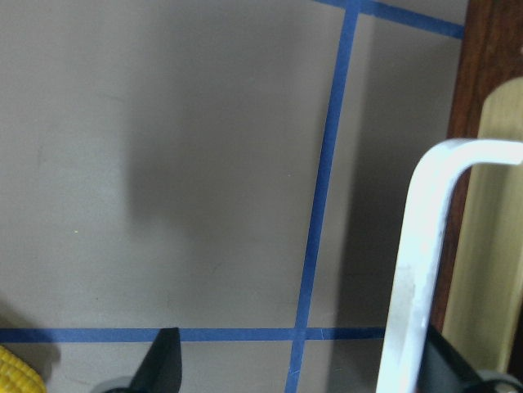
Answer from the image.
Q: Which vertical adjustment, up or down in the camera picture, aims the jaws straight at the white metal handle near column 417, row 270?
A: Up.
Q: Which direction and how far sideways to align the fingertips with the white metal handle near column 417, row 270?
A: 1.7 inches right.
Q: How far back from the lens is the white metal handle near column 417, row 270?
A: 5.4 inches.
